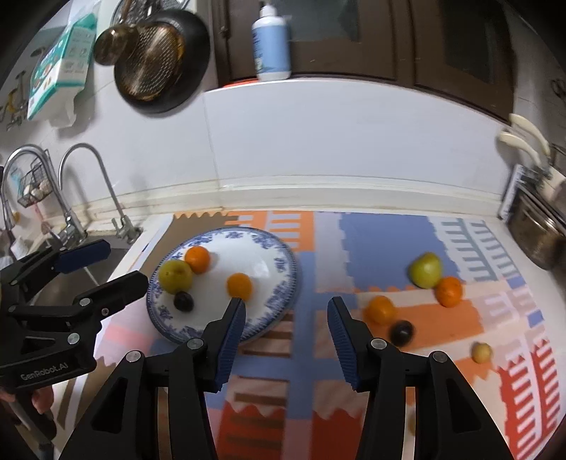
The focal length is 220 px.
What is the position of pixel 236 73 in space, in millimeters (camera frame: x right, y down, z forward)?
(-100, -336, 328)

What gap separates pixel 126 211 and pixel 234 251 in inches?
15.03

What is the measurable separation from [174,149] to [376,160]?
401 millimetres

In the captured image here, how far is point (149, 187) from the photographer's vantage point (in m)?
0.43

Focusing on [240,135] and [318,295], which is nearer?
[318,295]

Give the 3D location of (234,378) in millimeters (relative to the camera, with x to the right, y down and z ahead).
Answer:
(-52, 136, 186)

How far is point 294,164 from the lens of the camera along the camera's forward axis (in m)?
0.39

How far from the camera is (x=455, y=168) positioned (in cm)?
34.3

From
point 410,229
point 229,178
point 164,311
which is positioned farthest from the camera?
point 229,178

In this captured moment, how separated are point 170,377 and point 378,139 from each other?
421 mm

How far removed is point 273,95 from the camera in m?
0.31

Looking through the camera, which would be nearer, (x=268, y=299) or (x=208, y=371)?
(x=208, y=371)

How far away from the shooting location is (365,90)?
0.28 meters

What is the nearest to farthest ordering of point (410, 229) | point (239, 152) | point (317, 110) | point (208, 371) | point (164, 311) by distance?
point (208, 371), point (164, 311), point (317, 110), point (410, 229), point (239, 152)

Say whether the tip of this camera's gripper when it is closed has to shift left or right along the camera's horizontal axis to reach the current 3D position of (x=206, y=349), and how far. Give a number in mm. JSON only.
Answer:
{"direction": "left", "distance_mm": 32}

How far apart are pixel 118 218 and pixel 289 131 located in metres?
0.50

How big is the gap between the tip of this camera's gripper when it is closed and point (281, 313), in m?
0.11

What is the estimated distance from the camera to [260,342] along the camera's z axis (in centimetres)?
21.8

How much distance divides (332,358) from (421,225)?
30.1 cm

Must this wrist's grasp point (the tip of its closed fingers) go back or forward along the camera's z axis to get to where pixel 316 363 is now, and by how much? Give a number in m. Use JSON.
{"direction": "forward", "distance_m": 0.067}

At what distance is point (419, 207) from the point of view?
396 mm

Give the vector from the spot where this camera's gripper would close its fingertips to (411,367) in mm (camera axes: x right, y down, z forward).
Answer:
(47, 11, -66)

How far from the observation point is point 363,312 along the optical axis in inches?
9.38

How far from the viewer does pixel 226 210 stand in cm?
41.6

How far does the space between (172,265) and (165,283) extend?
0.083 feet

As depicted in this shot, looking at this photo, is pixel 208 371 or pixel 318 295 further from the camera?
pixel 318 295

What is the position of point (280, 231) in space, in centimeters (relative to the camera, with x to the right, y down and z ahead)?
(-0.9, -2.0, 36.6)
